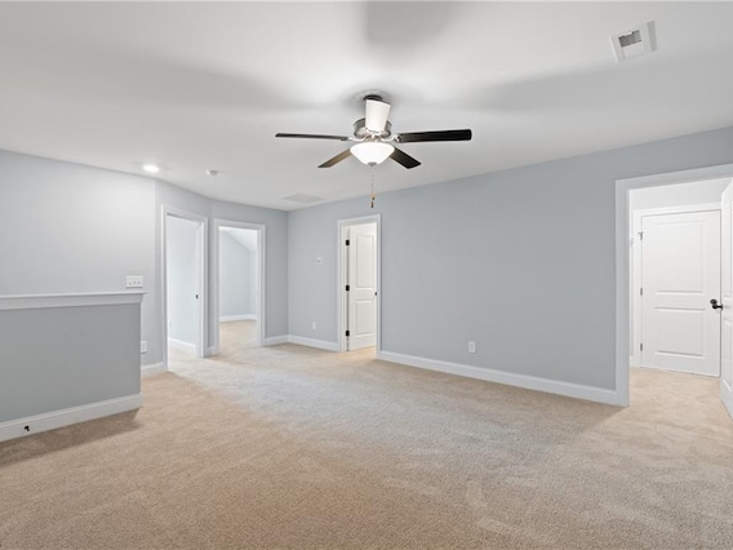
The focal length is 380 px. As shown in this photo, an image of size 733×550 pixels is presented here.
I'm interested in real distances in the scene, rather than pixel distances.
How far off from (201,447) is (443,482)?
170cm

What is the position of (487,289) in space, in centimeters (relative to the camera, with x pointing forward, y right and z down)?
(460, 143, 18)

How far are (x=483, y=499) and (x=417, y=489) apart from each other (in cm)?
36

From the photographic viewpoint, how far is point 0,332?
2798 millimetres

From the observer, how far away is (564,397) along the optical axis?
3955 millimetres

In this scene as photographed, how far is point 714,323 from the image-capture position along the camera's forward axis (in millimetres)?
4808

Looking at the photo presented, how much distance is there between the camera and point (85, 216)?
4.20m

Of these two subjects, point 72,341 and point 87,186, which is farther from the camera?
point 87,186

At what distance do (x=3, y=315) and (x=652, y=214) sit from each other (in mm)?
7081

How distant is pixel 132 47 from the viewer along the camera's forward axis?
6.54ft

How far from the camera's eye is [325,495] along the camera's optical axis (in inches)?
85.5

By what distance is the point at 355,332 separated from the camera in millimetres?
6388

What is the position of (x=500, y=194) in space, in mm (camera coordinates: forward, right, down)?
(4498, 1546, -936)

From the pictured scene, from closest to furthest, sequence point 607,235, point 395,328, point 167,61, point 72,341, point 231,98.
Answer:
1. point 167,61
2. point 231,98
3. point 72,341
4. point 607,235
5. point 395,328

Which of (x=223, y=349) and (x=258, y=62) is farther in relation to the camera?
(x=223, y=349)

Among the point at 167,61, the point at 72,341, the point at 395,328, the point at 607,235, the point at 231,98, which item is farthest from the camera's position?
the point at 395,328

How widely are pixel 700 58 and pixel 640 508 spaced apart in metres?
2.48

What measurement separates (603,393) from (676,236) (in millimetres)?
2729

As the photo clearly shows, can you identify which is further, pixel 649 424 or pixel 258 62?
pixel 649 424

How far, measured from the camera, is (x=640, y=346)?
5297mm

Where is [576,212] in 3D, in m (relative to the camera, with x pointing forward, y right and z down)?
(3.97, 2.14, -0.64)

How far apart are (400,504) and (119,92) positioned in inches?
121

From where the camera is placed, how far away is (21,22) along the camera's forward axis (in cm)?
179
